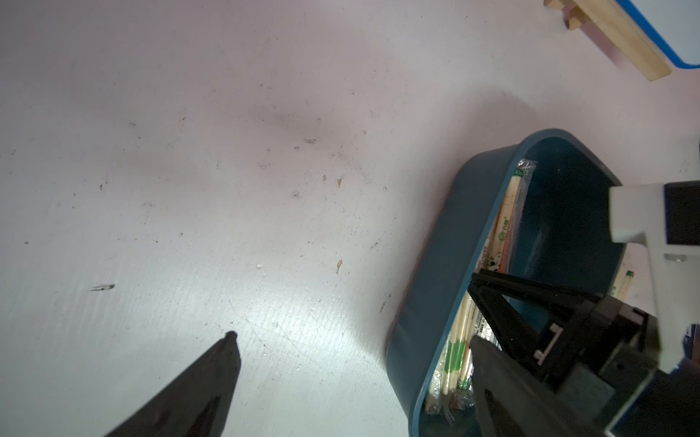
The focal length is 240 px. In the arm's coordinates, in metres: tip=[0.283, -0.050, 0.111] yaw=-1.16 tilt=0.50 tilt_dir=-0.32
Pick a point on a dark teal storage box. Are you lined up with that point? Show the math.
Dark teal storage box: pixel (567, 252)
Spot straight below the gripper: (305, 272)
Offset right in the image ≈ 0.264 m
Offset up in the image ≈ -0.002 m
Image right, in the arm's axes = (cos(yaw), sin(yaw)) = (cos(-1.16), sin(-1.16)) = (0.399, -0.917)
Image up, in the arm's axes = (-sin(yaw), cos(yaw)) = (0.917, 0.399)
Move = offset right × image right + offset up × image up = 0.264 × (0.399, -0.917) + (-0.002) × (0.917, 0.399) = (0.104, -0.243) m
Goal = tip + move = (0.283, -0.050) + (0.104, -0.243) = (0.387, -0.293) m
Length of the move = √(0.104² + (-0.243)²) = 0.264 m
Lined up (within 0.02 m)? 0.264 ≥ 0.02, so no
